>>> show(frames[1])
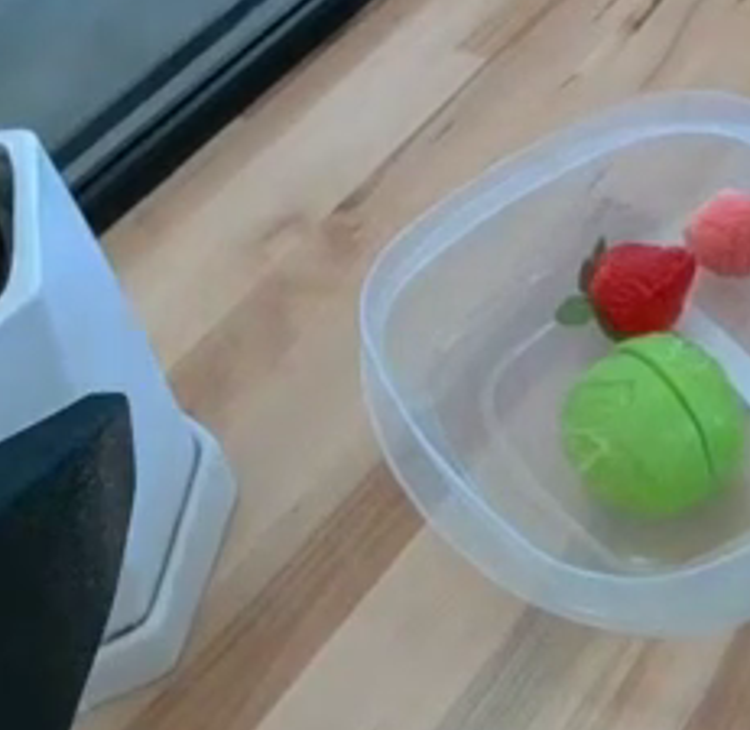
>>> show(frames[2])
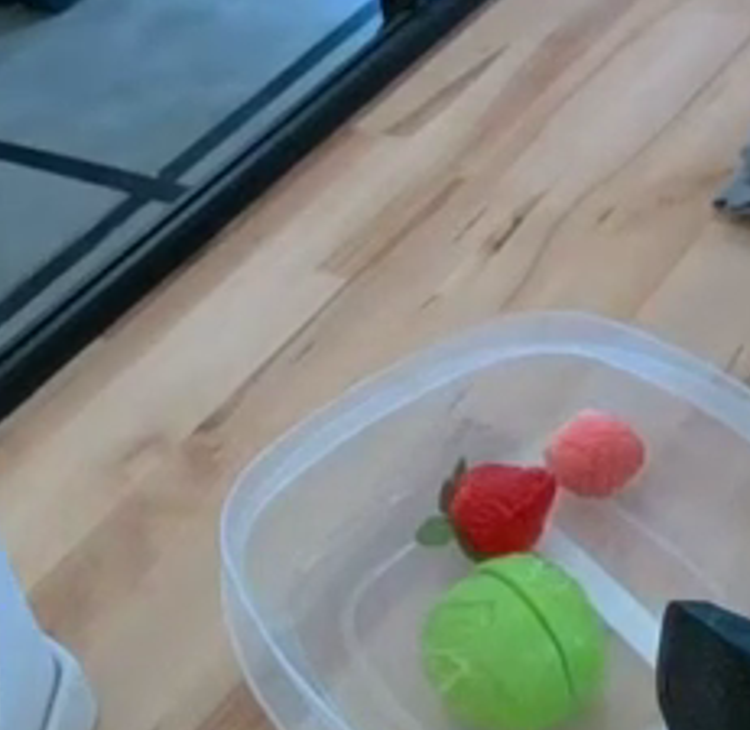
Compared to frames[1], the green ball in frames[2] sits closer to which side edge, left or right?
left
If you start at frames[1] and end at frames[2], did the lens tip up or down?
up
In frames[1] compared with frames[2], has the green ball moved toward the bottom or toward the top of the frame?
toward the top
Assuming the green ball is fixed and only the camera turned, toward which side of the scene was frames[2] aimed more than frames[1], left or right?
right
